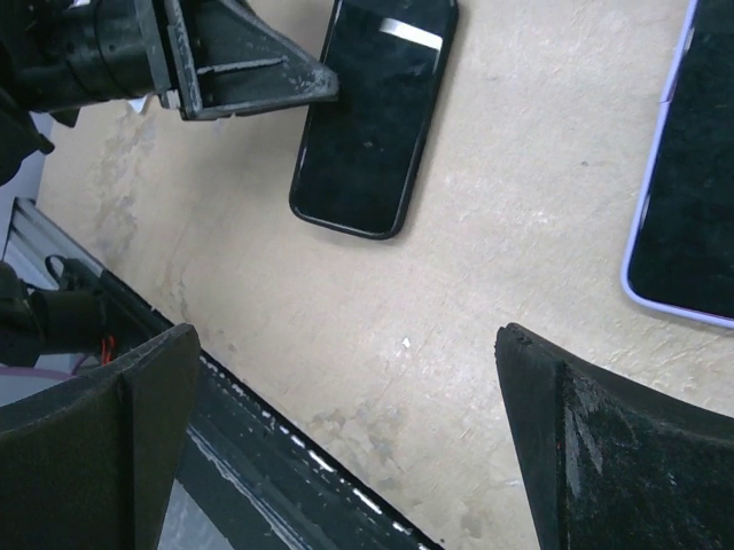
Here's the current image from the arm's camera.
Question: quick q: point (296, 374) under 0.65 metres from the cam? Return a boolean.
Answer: true

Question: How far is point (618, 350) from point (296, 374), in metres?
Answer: 0.209 metres

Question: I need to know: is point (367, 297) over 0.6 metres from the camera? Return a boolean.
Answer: false

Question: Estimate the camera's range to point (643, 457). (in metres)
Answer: 0.075 metres

